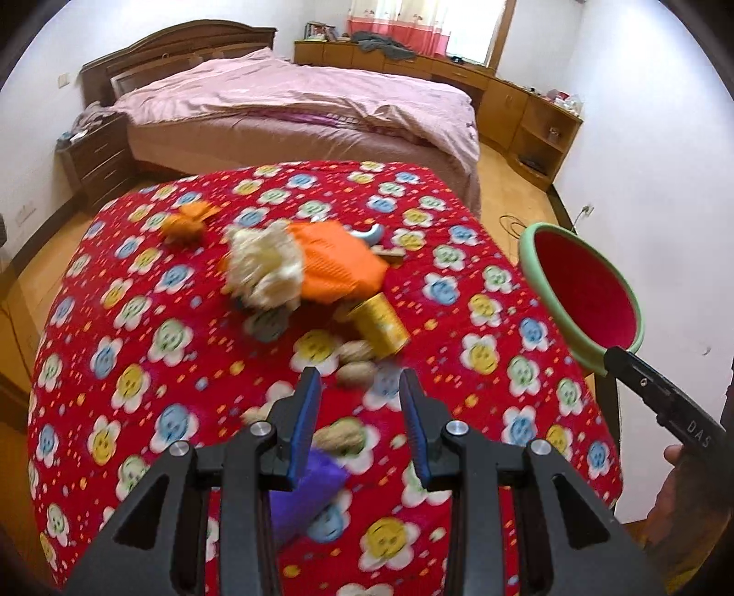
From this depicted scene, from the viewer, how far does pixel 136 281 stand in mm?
217

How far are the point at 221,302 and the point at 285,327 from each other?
0.063 metres

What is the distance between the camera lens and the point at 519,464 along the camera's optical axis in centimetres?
6.4

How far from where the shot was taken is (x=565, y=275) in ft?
1.345

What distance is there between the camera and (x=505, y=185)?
1.880 m

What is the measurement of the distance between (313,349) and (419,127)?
0.814 meters

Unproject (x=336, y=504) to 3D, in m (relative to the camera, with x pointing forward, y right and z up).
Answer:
(0.140, -0.017, -0.123)

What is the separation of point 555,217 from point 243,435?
7.762ft

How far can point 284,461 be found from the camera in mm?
66

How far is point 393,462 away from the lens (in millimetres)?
162

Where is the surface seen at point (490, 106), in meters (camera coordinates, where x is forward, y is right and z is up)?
(2.178, 1.311, 2.035)

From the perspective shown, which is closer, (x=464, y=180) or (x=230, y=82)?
(x=464, y=180)

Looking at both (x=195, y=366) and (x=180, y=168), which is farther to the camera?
(x=180, y=168)

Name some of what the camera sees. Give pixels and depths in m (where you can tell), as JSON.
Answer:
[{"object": "yellow can", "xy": [380, 325], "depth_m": 0.192}, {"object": "pink bed", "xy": [293, 105], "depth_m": 0.831}, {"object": "nut shell", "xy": [341, 438], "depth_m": 0.158}, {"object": "dark nightstand", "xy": [96, 160]}]

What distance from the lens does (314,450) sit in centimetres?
14.5

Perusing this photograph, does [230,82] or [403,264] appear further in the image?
[230,82]

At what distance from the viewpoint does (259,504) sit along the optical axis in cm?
4.9

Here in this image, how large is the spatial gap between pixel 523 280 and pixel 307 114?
94.0 centimetres
